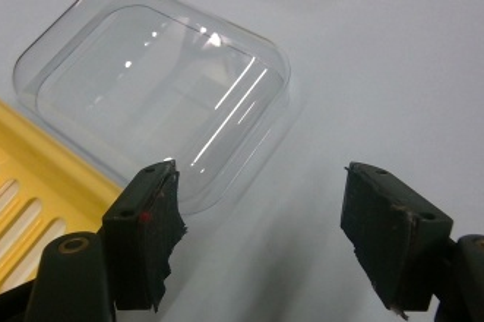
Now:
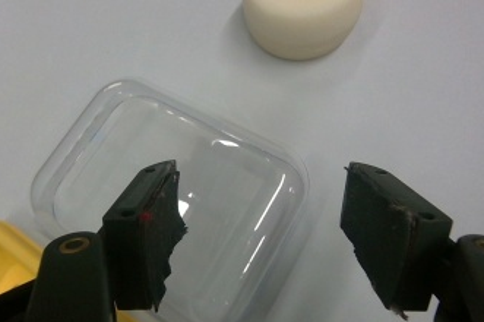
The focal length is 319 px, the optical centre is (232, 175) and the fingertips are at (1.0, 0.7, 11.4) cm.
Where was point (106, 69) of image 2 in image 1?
out of view
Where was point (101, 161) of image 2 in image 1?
[89, 61]
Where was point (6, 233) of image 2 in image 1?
out of view
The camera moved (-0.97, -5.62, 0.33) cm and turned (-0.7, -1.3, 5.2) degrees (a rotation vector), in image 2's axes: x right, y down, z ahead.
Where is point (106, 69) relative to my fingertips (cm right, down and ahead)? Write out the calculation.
In image 1: out of view, so can't triangulate
Depth by eye: about 21.5 cm
Right of the camera = (x - centre x) * depth / focal length = (106 - 232) * 21.5 / 319 = -8.5 cm
Down from the camera = (y - centre y) * depth / focal length = (69 - 175) * 21.5 / 319 = -7.1 cm
From the fingertips = (right, down, depth) - fingertips = (-8.5, -7.1, 21.5) - (1.0, 0.7, 11.4) = (-9.5, -7.8, 10.1) cm
Would closing now pinch that exact spot? no
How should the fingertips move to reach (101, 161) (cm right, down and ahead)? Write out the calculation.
In image 1: (89, 61)
Lens distortion: small
With the camera's turn undone = (89, 61) rotated by (0.7, 1.3, -5.2) degrees = (87, 71)
Shift in y = 71 - 161 = -90 px
Pixels from centre = 71 - 175 = -104 px
Depth = (focal length * move down - pixels from centre * move ahead) / shift = (319 * (-5.62) - (-104) * 0.33) / (-90) = (-1792.78 - (-34.32)) / (-90) = -1758.46 / (-90) = 19.5 cm
Right of the camera = (x - centre x) * depth / focal length = (101 - 232) * 19.5 / 319 = -8.0 cm
Down from the camera = (y - centre y) * depth / focal length = (161 - 175) * 19.5 / 319 = -0.9 cm
From the fingertips = (right, down, depth) - fingertips = (-8.0, -0.9, 19.5) - (1.0, 0.7, 11.4) = (-9.0, -1.6, 8.1) cm
Would closing now pinch that exact spot? no
